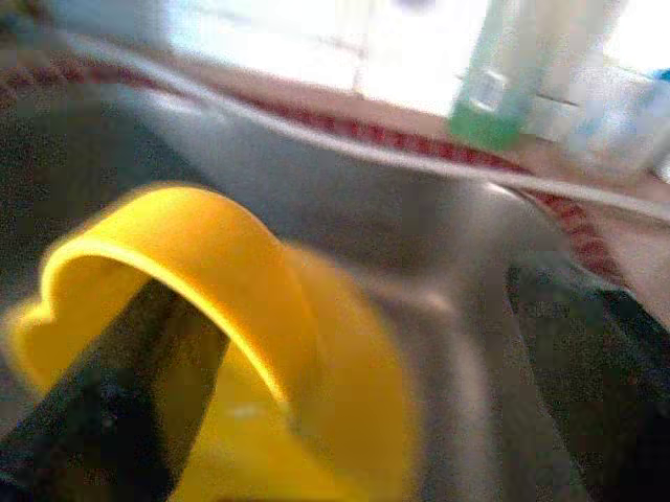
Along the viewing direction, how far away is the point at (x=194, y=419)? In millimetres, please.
About 76 millimetres from the camera.
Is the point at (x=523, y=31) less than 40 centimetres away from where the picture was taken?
Yes.
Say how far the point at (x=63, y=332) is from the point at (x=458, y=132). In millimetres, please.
It comes to 335 millimetres.
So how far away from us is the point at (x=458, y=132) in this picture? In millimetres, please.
Somewhere near 355 millimetres.
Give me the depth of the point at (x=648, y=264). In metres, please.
It's roughly 0.257 metres from the lens.
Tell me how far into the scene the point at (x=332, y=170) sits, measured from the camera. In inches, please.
13.3 inches, roughly.
